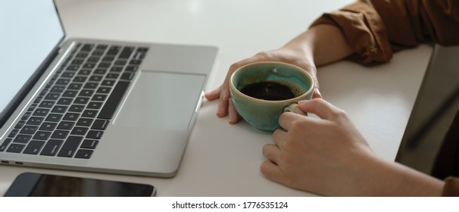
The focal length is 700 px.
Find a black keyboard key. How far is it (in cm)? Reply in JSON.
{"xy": [113, 100], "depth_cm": 84.7}
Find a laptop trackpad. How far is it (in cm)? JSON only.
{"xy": [161, 101], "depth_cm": 84.7}
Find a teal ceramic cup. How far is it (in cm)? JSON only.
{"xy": [264, 107], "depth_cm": 75.2}
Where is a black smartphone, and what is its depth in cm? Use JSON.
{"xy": [74, 186], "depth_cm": 72.8}
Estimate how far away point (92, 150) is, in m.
0.766
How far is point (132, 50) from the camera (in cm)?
96.4
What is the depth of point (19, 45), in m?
0.855
